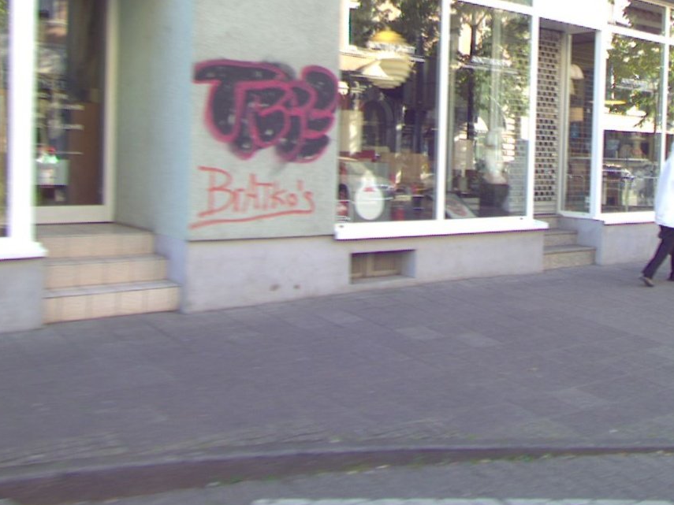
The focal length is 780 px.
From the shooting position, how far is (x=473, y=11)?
905 centimetres

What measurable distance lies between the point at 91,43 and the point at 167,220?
242 centimetres

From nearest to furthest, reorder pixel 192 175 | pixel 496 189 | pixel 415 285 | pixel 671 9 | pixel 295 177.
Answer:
pixel 192 175, pixel 295 177, pixel 415 285, pixel 496 189, pixel 671 9

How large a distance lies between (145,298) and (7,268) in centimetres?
100

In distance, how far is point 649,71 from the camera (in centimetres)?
1083

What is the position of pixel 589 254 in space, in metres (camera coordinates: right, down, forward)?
(2.98, 0.04, 9.04)

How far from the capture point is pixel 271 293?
6.61m

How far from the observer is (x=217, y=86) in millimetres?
6096

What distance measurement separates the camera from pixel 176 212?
6345mm

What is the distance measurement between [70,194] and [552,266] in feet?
16.5

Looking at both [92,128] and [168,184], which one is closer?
[168,184]

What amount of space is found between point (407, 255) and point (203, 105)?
2.55 m

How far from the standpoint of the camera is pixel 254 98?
6.23 meters

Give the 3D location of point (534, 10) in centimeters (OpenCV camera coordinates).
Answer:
(215, -255, 822)

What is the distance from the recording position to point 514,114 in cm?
1021

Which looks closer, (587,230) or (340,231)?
(340,231)

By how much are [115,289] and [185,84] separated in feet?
5.14

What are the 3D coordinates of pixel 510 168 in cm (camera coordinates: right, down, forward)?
(228, -105, 1011)

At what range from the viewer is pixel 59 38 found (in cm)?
888

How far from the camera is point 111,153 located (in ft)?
24.1

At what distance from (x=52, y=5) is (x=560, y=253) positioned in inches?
248

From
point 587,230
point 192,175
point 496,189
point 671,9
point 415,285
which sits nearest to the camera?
point 192,175

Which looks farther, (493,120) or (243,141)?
(493,120)
